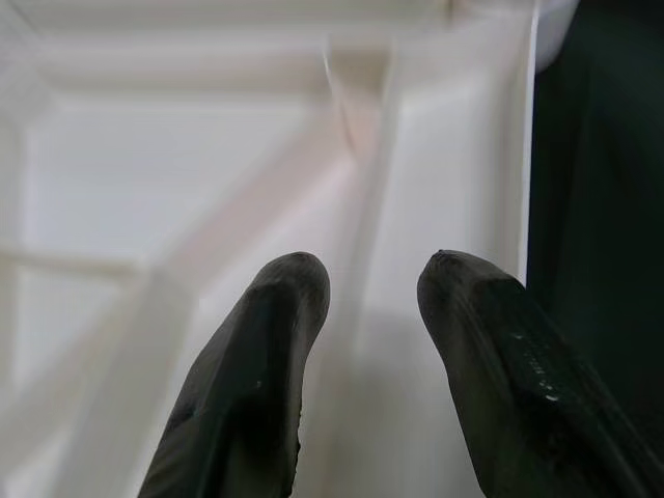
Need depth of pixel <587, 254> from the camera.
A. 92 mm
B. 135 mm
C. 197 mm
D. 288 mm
C
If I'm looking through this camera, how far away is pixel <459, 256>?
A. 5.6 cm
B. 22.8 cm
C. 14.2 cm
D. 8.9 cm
D
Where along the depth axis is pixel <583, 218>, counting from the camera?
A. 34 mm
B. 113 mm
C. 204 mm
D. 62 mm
C
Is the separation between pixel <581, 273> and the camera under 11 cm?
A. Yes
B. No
B
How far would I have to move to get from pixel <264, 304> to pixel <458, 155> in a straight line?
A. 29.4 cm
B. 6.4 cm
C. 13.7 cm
C
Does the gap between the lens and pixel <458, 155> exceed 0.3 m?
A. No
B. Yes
A
